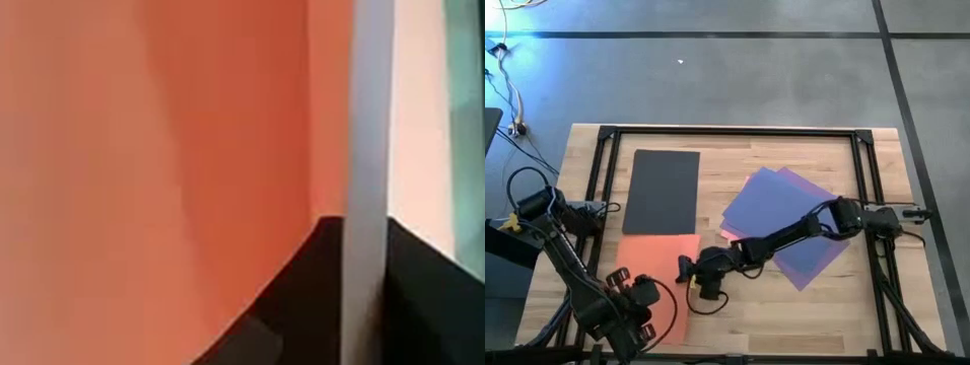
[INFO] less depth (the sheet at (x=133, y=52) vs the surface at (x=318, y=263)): The surface at (x=318, y=263)
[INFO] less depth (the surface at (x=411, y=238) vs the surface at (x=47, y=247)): The surface at (x=411, y=238)
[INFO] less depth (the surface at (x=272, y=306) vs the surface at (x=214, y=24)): The surface at (x=272, y=306)
